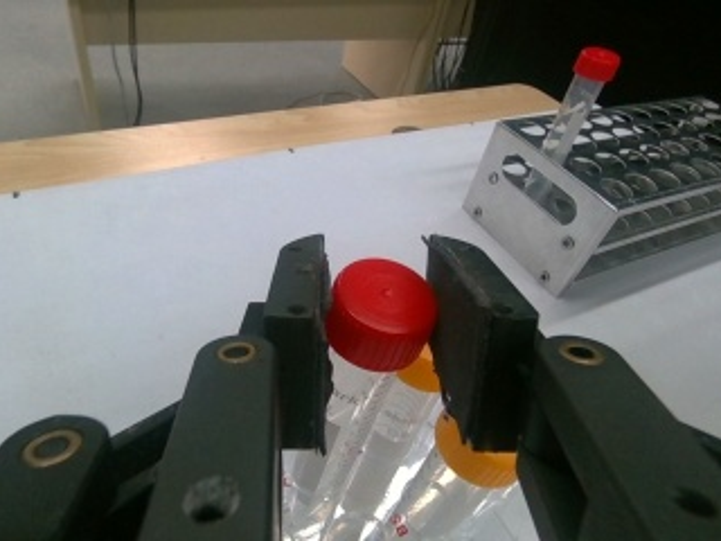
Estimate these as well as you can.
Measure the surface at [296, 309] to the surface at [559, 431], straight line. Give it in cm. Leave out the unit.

4.0

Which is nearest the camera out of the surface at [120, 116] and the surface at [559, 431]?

surface at [559, 431]

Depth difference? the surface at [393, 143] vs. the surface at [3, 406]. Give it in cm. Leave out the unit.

23.6

